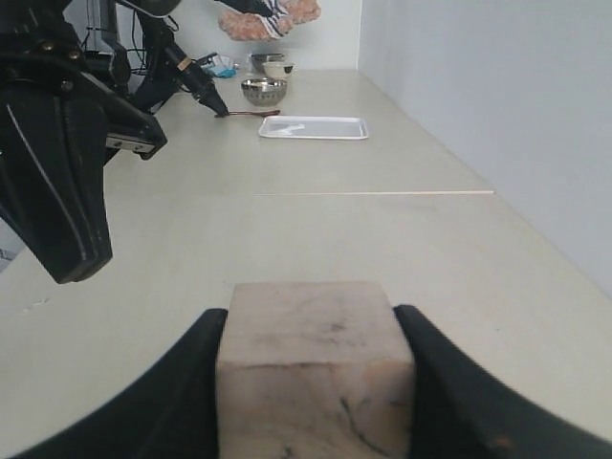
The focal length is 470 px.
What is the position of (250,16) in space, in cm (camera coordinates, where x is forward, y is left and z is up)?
(145.5, 16.8, 59.9)

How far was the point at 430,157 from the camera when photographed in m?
1.011

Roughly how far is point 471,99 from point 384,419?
3.087 ft

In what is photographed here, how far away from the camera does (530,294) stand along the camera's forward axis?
55.7cm

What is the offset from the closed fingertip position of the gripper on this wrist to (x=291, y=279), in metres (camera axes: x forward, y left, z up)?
(0.452, 0.018, -0.049)

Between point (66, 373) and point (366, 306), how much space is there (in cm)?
41.0

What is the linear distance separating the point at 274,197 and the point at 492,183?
15.30 inches

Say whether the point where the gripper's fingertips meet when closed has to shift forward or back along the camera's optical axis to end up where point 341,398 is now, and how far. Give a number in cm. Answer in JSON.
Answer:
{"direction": "back", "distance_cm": 4.3}

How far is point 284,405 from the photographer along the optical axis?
7.5 centimetres

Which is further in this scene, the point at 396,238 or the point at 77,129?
the point at 396,238

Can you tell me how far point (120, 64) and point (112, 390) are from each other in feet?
2.858

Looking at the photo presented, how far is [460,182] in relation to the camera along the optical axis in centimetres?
88.1

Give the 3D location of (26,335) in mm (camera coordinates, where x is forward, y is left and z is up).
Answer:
(473, 277, -123)

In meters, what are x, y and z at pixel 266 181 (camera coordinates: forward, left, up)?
(0.865, 0.071, 0.056)

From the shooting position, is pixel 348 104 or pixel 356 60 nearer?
pixel 348 104

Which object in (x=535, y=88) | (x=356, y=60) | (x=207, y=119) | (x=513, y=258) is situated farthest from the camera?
(x=356, y=60)

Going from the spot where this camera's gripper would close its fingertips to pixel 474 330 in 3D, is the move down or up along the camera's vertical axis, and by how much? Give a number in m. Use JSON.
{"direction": "down", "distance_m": 0.089}

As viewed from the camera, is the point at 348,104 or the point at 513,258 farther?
the point at 348,104

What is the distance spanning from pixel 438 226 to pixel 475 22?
44.5 cm

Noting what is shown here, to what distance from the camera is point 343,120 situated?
1.260 metres

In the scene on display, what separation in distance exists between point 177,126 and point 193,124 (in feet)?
0.140

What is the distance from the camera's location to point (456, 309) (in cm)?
52.5

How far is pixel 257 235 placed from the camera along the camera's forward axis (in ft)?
2.198

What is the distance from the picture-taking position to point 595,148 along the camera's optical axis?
0.584 metres

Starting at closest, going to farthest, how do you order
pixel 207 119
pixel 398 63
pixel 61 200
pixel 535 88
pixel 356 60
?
1. pixel 61 200
2. pixel 535 88
3. pixel 207 119
4. pixel 398 63
5. pixel 356 60

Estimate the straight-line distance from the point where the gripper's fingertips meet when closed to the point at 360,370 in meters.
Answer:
0.034

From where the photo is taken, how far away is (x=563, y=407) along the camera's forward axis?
400 millimetres
